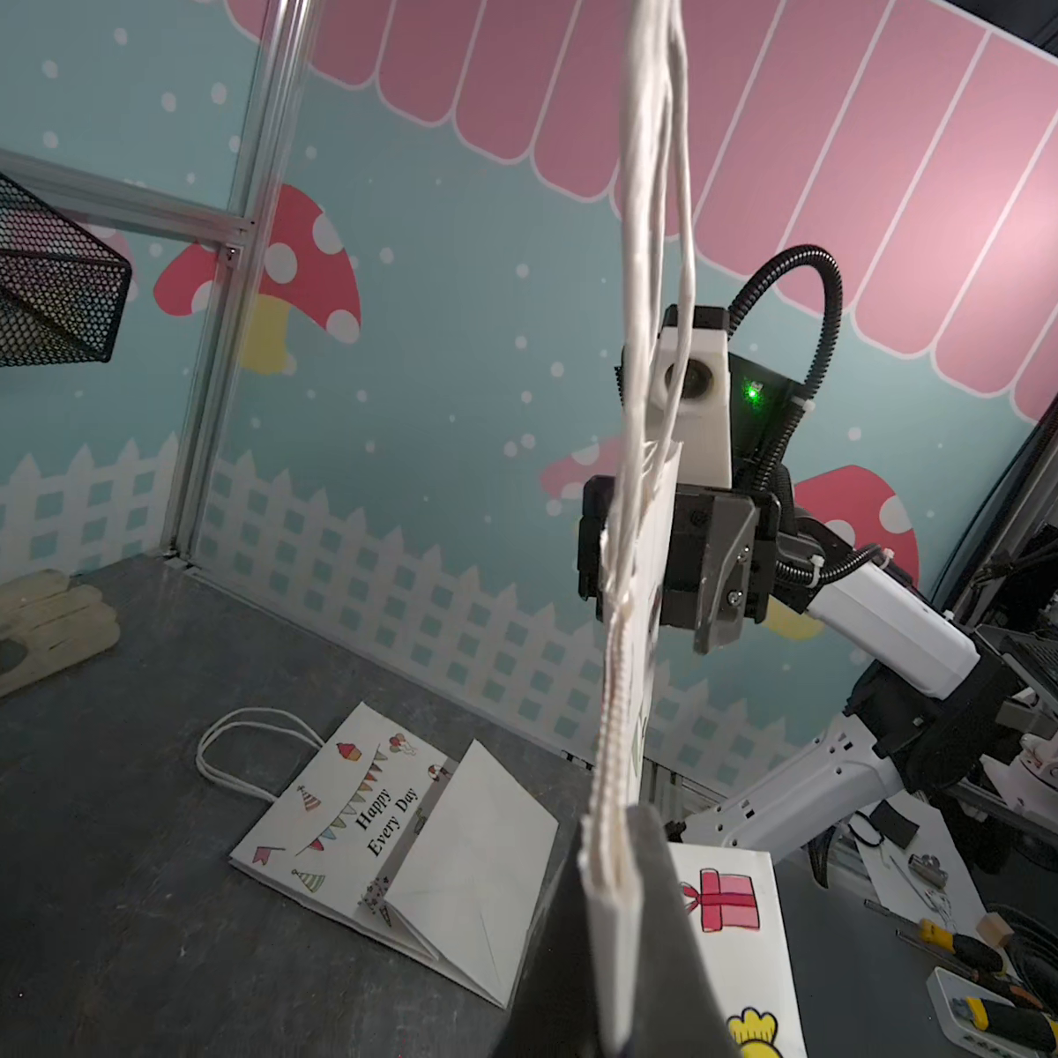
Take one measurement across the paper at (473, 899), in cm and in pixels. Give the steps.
Physical size ~ 18.9 cm
Edge pixels: (441, 956), (533, 798)
Size in pixels = sqrt((533 - 441)**2 + (956 - 798)**2) = 183 px
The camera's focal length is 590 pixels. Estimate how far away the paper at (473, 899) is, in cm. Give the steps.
Distance = focal length * physical size / size in pixels = 590 * 18.9 / 183 = 60.9 cm
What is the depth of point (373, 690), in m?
0.765
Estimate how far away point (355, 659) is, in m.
0.801
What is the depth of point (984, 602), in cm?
71.4
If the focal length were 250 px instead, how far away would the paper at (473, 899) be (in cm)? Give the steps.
Distance = focal length * physical size / size in pixels = 250 * 18.9 / 183 = 25.8 cm
